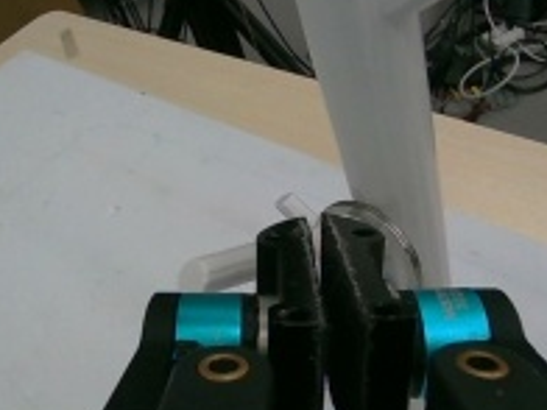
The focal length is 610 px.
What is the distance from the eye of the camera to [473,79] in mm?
1496

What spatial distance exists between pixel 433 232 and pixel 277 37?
1.48 metres

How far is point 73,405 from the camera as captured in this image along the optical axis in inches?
11.43

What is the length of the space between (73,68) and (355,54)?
473 mm

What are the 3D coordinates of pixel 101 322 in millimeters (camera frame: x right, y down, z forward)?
(-93, 64, 323)

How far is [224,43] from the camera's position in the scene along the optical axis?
150.1 cm

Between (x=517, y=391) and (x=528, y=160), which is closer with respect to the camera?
(x=517, y=391)

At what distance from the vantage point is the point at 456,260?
0.29 meters

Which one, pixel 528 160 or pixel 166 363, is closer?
pixel 166 363

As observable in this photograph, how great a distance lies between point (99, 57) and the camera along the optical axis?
0.56 m

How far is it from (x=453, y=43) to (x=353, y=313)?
1614mm

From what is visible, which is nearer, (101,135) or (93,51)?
(101,135)

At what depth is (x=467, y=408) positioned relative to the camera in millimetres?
61

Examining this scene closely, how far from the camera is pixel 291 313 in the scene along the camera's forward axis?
0.274 feet

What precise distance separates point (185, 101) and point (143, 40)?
0.416ft

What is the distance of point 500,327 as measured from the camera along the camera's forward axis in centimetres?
8.2

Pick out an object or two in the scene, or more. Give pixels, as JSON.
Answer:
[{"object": "small metal ring", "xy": [386, 230]}]

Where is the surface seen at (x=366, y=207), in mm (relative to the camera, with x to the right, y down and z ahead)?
(18, 1, 117)
